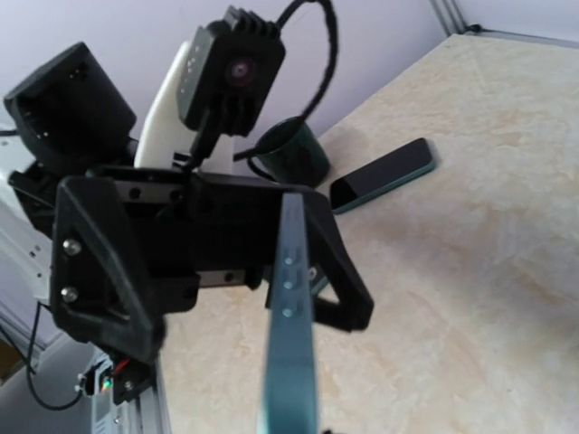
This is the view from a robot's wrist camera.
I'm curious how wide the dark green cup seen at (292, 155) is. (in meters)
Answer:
0.112
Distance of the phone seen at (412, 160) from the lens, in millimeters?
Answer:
563
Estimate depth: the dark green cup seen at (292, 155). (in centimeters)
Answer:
63.8
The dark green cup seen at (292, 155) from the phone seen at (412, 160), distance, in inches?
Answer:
6.6
